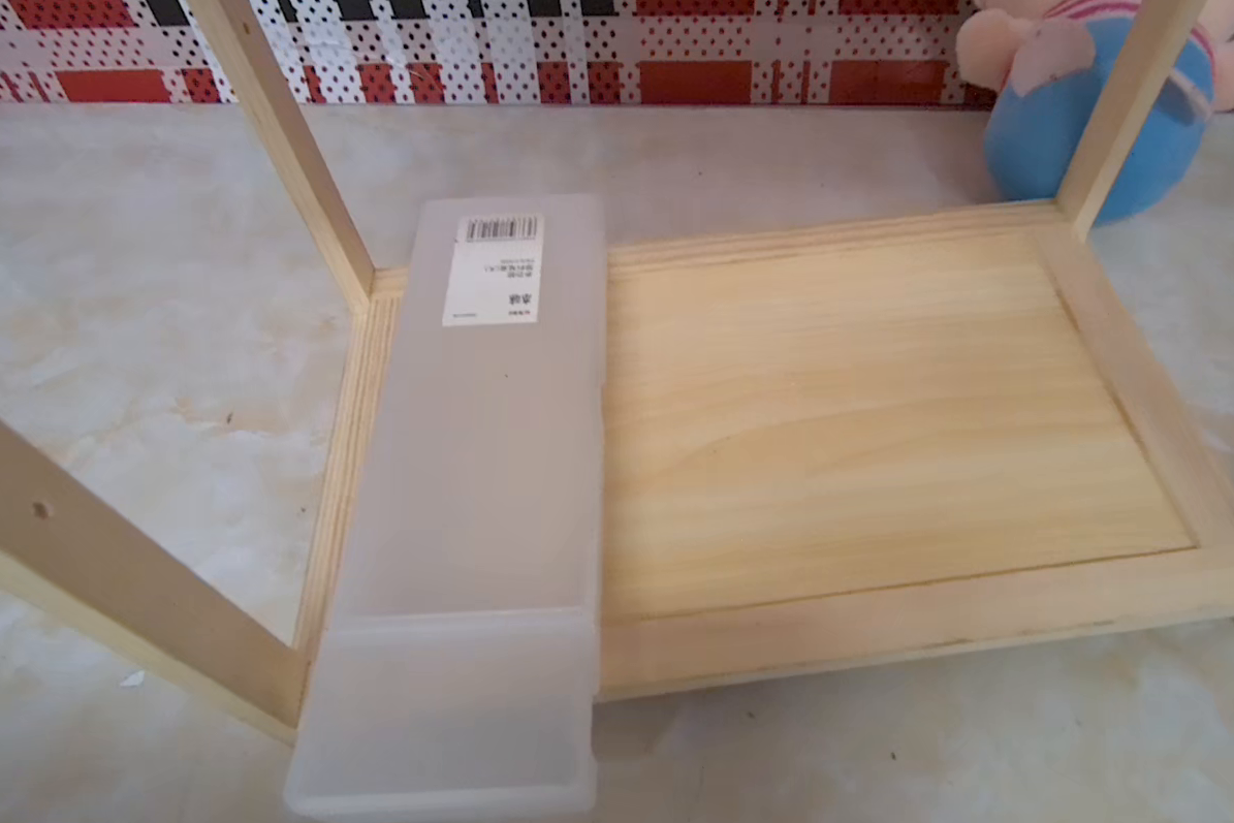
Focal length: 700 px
The white barcode label near <498, 243> — how wide is it in reality? Answer: 3.2 cm.
Estimate how far from the lens the white barcode label near <498, 243> is. Answer: 25.6 cm.
